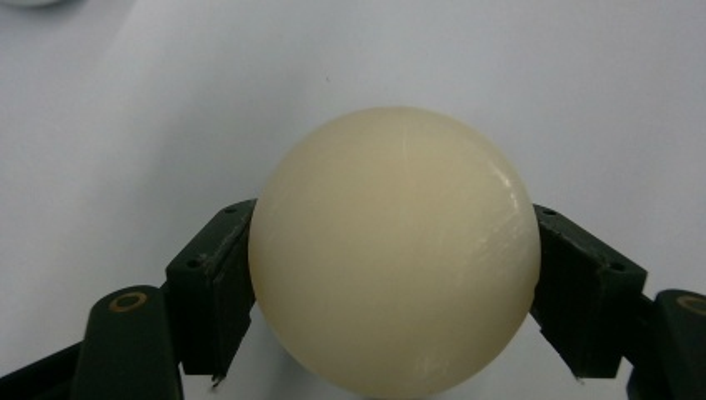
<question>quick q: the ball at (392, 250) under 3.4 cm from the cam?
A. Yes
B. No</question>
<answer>B.</answer>
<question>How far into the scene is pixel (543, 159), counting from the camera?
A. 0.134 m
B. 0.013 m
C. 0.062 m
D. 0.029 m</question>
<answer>A.</answer>
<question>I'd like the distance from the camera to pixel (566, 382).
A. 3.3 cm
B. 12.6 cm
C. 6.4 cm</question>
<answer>B.</answer>
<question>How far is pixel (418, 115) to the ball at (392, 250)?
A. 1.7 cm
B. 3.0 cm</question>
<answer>B.</answer>
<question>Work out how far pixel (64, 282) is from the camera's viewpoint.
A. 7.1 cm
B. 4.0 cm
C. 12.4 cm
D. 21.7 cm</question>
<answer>C.</answer>
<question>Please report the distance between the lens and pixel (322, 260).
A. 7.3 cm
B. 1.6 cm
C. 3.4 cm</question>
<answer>A.</answer>
